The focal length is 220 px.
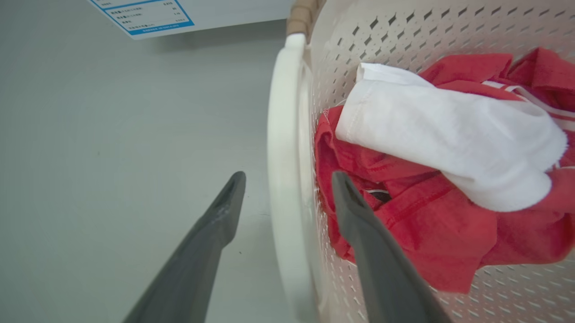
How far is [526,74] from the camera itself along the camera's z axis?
15.9 centimetres

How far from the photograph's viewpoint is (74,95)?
0.268 m

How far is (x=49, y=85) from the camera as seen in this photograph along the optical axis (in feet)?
0.890

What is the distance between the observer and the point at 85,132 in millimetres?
262

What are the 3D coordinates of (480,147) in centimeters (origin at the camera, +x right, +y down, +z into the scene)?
(9.5, -1.2, 10.6)

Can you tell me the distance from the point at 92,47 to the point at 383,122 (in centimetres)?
37.4

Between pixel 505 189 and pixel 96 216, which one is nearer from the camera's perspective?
pixel 505 189

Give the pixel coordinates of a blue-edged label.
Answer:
(144, 15)

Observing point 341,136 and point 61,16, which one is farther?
point 61,16

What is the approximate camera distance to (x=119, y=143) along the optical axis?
0.846ft

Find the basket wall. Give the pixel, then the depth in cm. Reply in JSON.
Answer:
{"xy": [404, 26], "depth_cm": 15.1}

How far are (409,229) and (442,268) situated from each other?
0.037m

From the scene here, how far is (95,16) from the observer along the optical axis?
0.277m

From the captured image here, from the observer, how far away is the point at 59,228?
24.3 centimetres

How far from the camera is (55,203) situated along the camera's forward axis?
249mm

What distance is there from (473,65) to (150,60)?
1.114 feet

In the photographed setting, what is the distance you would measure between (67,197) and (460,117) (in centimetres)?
38.6

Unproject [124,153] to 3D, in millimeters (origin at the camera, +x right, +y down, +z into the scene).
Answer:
(-198, -23, 256)

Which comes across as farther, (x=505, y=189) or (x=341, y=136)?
(x=341, y=136)
